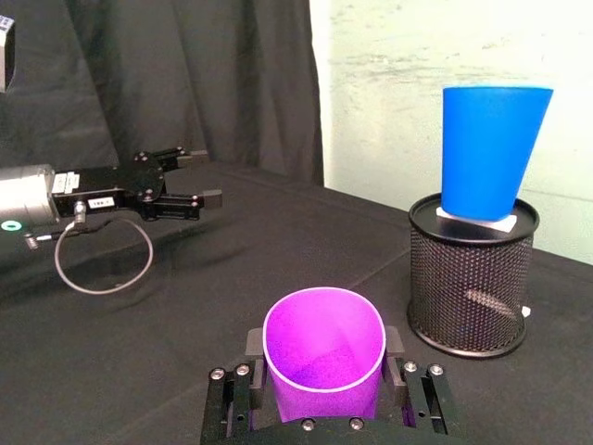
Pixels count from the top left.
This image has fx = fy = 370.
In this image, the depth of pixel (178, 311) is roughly 35.1 cm.
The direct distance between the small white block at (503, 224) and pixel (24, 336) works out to 41.2 cm.
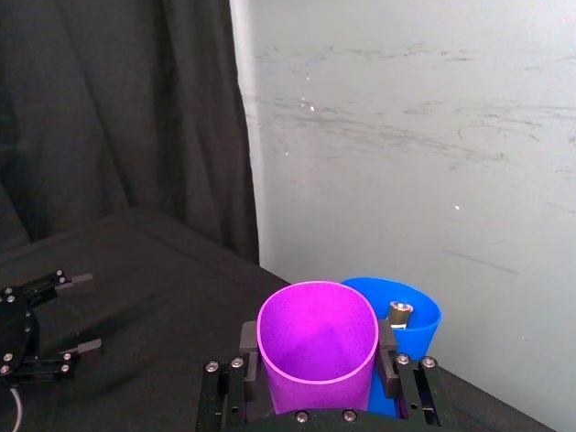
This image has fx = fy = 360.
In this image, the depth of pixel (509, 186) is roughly 53.9 cm.
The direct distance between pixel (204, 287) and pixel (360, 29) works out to 49.7 cm.
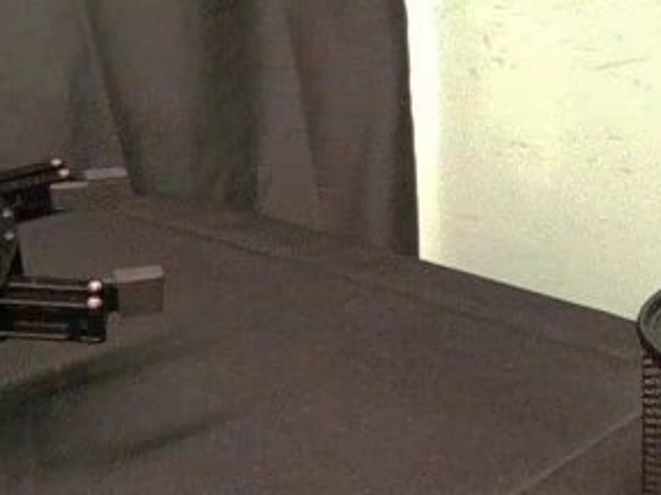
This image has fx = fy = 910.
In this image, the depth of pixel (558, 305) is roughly 52.7 cm.
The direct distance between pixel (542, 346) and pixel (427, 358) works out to 6.2 cm.
